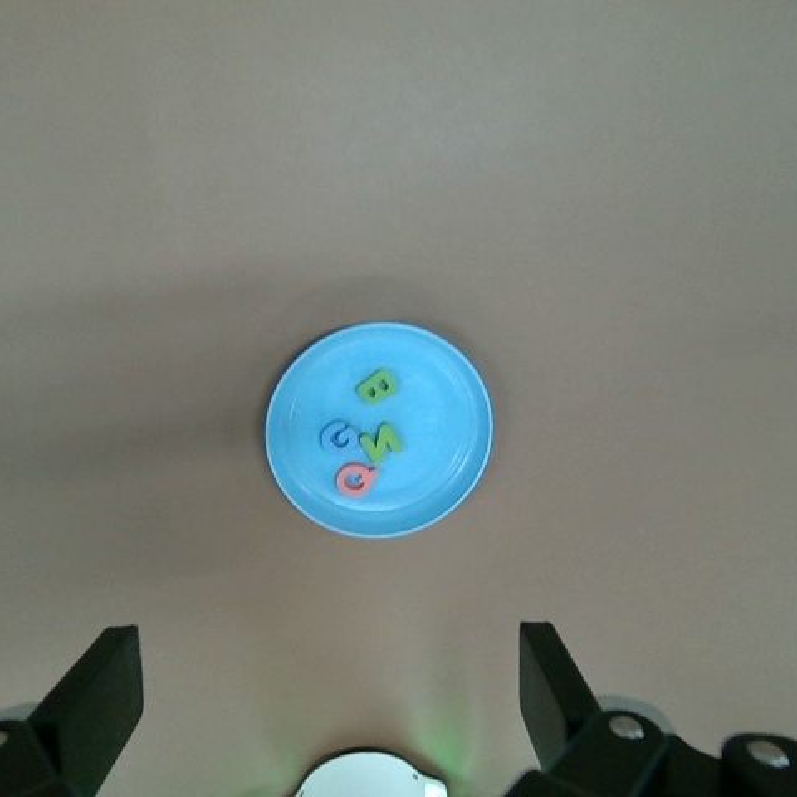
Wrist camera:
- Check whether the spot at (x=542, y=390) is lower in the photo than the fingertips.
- no
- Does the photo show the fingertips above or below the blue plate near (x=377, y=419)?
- below
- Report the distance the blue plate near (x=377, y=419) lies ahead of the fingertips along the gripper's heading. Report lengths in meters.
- 0.408 m
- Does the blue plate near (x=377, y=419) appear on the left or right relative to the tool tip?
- right
